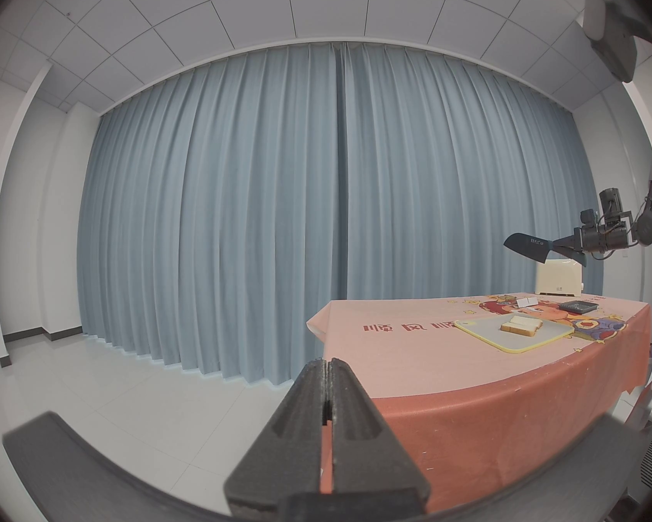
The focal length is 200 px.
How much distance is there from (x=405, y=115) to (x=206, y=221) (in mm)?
1627

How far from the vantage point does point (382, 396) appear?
0.651ft

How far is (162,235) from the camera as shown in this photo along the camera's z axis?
126.7cm

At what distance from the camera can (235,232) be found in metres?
1.292

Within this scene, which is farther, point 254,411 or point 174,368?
point 174,368

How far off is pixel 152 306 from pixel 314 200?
1.531 metres

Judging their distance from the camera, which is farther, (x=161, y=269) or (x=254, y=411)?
(x=161, y=269)

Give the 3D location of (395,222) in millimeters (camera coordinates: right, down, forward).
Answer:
(458, -254, 1284)

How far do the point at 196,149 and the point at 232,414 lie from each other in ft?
6.123

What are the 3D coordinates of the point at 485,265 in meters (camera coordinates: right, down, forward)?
(1.122, 0.036, 1.200)

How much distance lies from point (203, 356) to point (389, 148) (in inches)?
80.45

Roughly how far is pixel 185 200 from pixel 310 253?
1.027m

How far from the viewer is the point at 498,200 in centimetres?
119.4

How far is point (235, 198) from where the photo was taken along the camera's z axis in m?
1.286

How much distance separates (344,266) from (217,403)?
1.212m

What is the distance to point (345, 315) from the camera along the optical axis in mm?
554

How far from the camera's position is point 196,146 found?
4.139 ft

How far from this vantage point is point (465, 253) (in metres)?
1.189

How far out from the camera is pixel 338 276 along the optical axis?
4.070 ft

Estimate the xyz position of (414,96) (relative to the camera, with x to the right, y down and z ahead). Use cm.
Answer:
(70.5, -129.1, 123.6)
